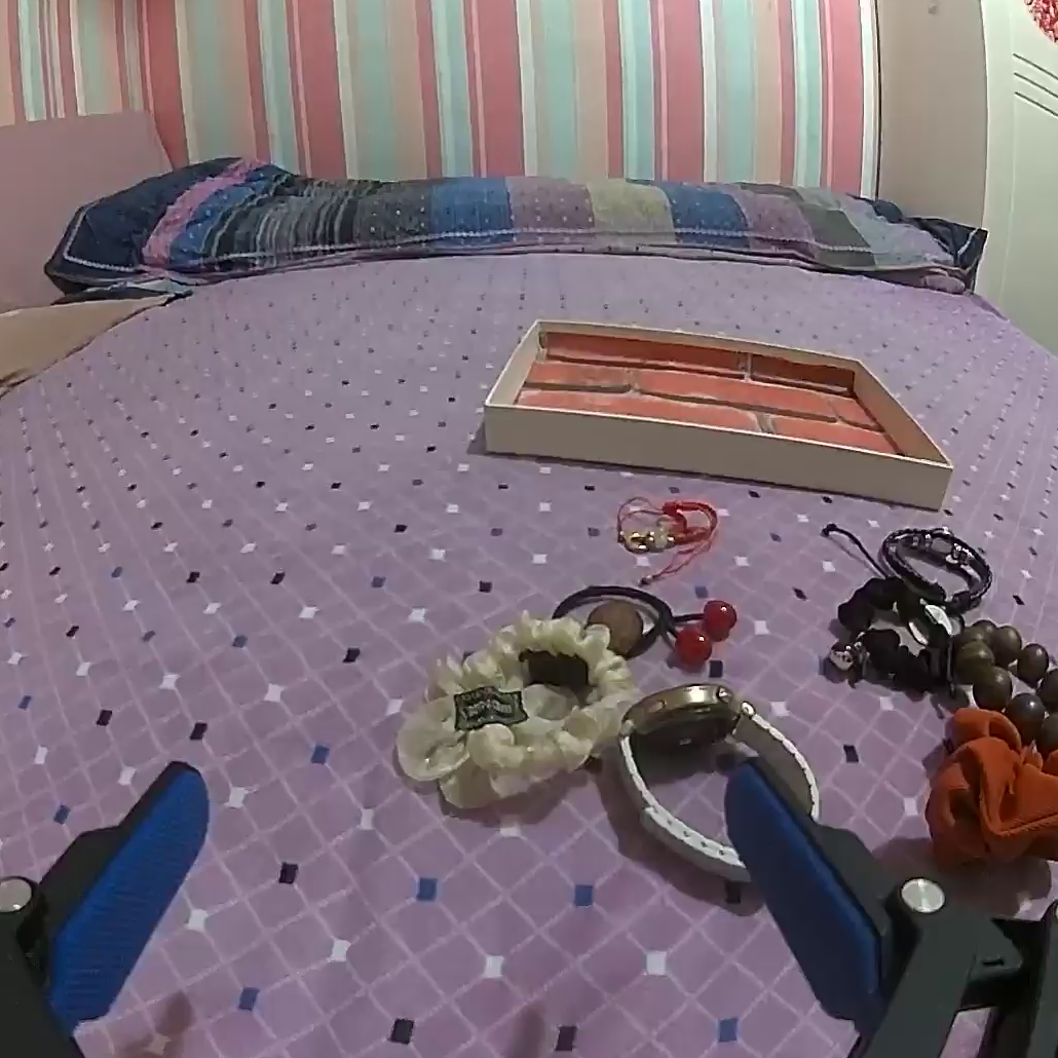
Q: If the robot was trying to centre the white-strapped watch, did its aim overshoot to the right?
A: no
Q: Does dragging the white-strapped watch leftward take it away from the middle of the image?
A: no
